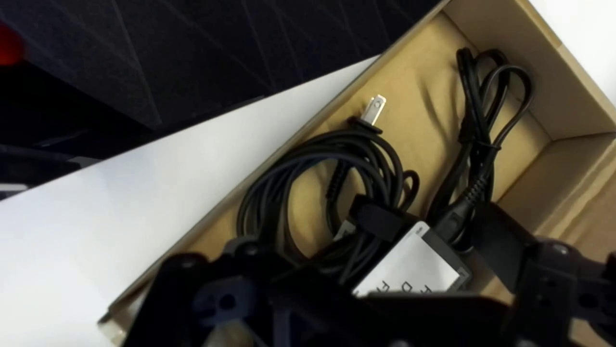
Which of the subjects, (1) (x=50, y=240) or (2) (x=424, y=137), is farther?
(2) (x=424, y=137)

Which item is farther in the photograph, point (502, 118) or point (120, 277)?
point (502, 118)

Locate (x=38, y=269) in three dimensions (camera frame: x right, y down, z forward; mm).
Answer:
(-142, 49, 184)

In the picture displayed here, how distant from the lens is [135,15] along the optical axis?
0.901 metres

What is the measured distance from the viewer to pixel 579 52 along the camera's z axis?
0.248 m

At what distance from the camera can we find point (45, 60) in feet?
2.841

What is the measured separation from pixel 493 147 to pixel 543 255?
107 mm

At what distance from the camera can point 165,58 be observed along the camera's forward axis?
915mm

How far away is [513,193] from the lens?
0.222 meters

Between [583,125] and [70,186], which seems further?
[583,125]

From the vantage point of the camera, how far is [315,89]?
0.703ft

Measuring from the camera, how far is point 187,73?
92.6 cm

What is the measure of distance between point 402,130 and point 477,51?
0.072m

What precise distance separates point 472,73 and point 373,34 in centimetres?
89.1

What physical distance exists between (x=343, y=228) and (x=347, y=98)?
7.6 centimetres

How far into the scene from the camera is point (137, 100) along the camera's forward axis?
0.906 meters

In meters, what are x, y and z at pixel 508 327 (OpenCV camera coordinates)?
(0.042, 0.032, 0.074)

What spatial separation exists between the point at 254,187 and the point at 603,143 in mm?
197

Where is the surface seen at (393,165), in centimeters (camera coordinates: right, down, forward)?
(4.5, -0.5, 19.4)

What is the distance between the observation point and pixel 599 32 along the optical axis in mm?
252

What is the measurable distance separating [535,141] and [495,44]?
70mm
